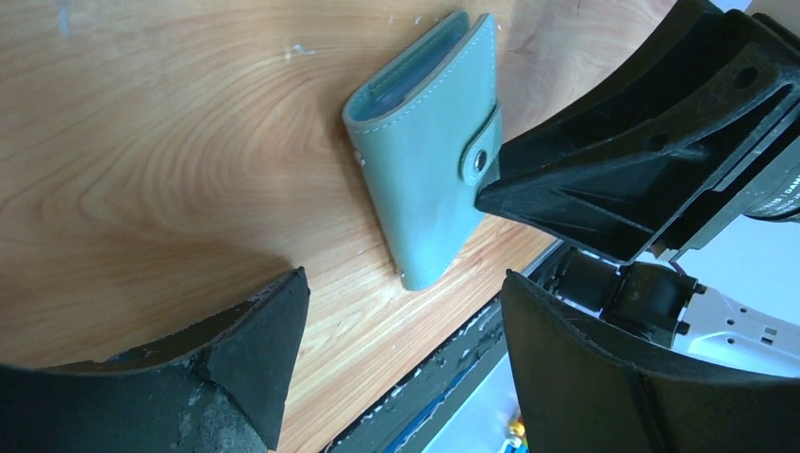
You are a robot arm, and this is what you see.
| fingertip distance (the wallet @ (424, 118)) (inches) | 2.2 |
